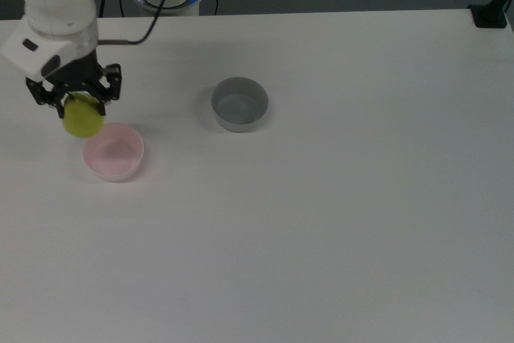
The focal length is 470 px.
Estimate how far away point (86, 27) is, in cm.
59.4
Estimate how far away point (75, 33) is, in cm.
58.7
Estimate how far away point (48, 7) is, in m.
0.543
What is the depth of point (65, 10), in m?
0.553
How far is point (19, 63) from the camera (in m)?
0.584
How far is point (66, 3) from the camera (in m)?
0.543
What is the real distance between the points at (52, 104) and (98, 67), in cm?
10.7
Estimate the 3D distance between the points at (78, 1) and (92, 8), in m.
0.041
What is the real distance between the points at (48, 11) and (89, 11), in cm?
5.3
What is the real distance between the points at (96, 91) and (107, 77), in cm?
2.9
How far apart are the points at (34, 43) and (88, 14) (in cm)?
7.7
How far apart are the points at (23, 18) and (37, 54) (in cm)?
5.6
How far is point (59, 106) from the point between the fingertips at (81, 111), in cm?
4.7
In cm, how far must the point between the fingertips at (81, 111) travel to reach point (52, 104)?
6.0
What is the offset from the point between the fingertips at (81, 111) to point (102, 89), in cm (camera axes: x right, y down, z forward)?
4.4, -3.1, -3.5
